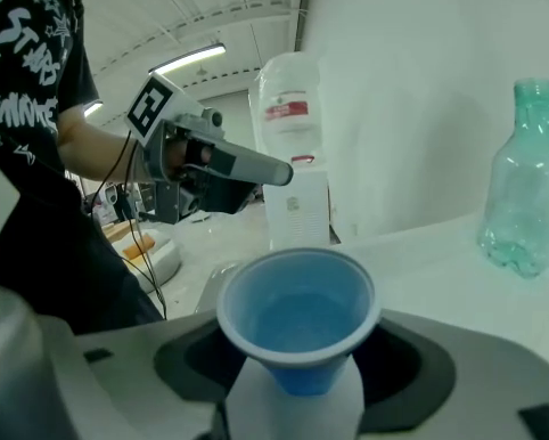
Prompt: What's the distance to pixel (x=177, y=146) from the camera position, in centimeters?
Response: Pixel (x=177, y=146) sits about 16.4 centimeters away.

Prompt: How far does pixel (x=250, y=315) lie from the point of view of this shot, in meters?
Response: Estimated at 0.089 meters.

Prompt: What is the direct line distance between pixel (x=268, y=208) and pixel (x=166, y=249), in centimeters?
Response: roughly 152.8 centimeters

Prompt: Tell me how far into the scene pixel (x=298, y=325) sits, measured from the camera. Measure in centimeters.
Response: Looks like 10.2 centimeters.

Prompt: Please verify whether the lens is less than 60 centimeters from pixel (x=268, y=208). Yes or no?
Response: No

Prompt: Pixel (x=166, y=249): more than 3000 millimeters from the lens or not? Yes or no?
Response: No

